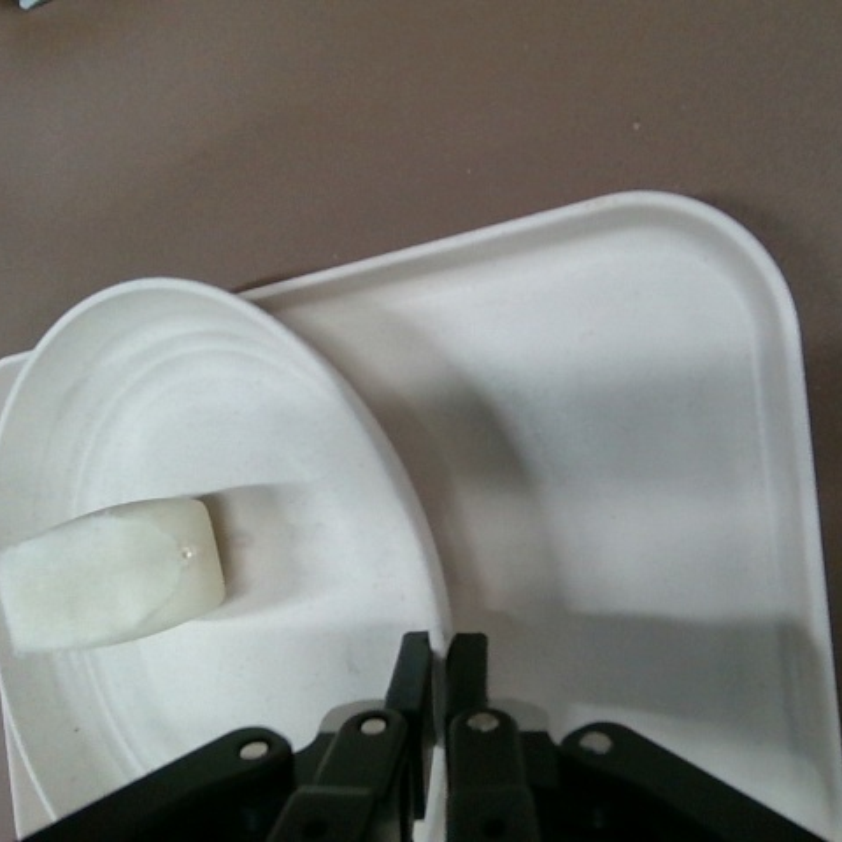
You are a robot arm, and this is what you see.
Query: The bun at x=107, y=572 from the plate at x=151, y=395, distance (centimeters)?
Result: 6.4 cm
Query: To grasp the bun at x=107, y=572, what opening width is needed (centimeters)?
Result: 3.5 cm
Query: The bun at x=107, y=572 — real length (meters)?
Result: 0.061 m
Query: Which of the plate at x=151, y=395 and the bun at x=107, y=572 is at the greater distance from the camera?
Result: The plate
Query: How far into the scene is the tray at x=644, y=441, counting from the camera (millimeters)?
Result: 154 mm
